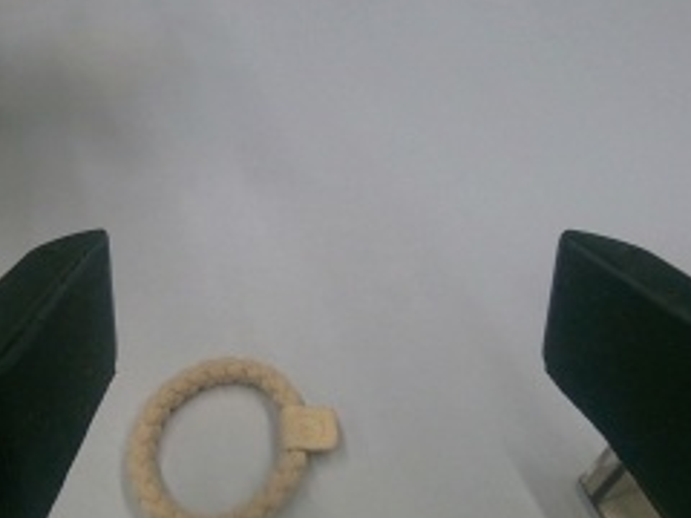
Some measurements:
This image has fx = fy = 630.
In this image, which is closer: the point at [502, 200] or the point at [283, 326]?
the point at [283, 326]
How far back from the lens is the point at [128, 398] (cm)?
about 20 centimetres
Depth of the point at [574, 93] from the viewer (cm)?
about 35 centimetres
